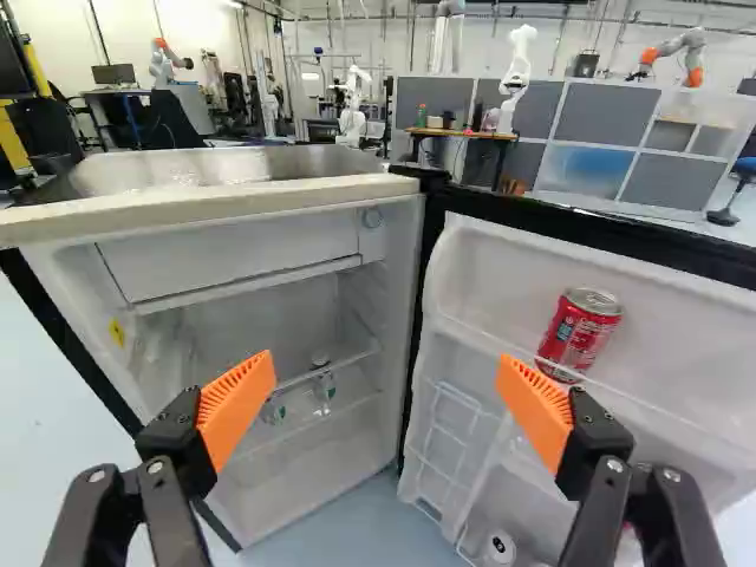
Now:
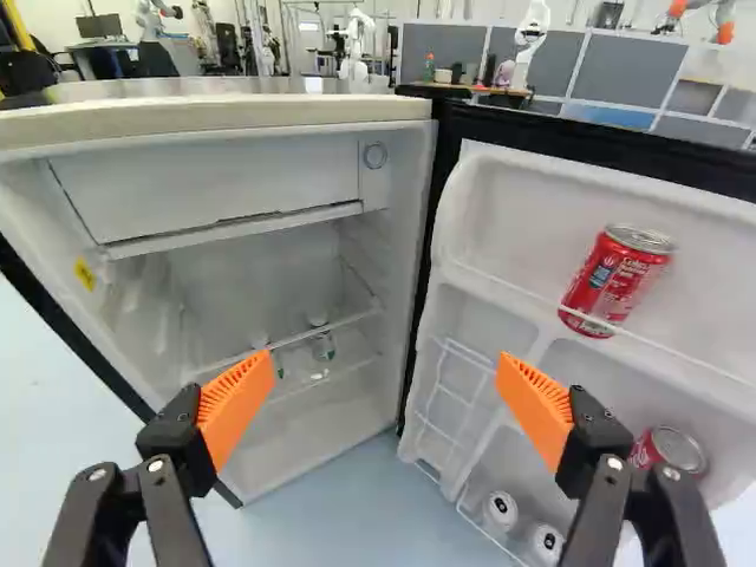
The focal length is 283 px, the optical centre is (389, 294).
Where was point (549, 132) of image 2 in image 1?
[516, 211]
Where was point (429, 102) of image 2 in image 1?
[417, 181]
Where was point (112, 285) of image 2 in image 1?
[138, 339]
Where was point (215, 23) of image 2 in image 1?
[223, 72]
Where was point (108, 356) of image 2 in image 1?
[131, 405]
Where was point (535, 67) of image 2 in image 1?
[519, 114]
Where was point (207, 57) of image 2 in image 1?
[215, 102]
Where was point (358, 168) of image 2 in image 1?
[357, 228]
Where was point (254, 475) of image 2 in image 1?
[254, 517]
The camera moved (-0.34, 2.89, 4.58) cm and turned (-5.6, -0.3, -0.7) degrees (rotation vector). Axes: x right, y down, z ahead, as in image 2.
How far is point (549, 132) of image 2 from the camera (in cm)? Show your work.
In image 1: (516, 211)
Lens distortion: small
Corrected for the turn = (516, 211) rotated by (5.6, 0.3, 0.7) degrees = (523, 181)
Disparity in y = 181 − 132 = 49 px
Pixels from centre = 181 − 294 = -113 px
Depth = (focal length × move down − pixels from centre × move ahead) / disparity = (283 × 2.89 − (-113) × 4.58) / 49 = (817.87 − (-517.54)) / 49 = 1335.41 / 49 = 27.3 cm
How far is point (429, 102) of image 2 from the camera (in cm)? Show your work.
In image 1: (417, 181)
Lens distortion: small
Corrected for the turn = (417, 181) rotated by (5.6, 0.3, 0.7) degrees = (421, 148)
Disparity in y = 148 − 102 = 46 px
Pixels from centre = 148 − 294 = -146 px
Depth = (focal length × move down − pixels from centre × move ahead) / disparity = (283 × 2.89 − (-146) × 4.58) / 46 = (817.87 − (-668.68)) / 46 = 1486.55 / 46 = 32.3 cm
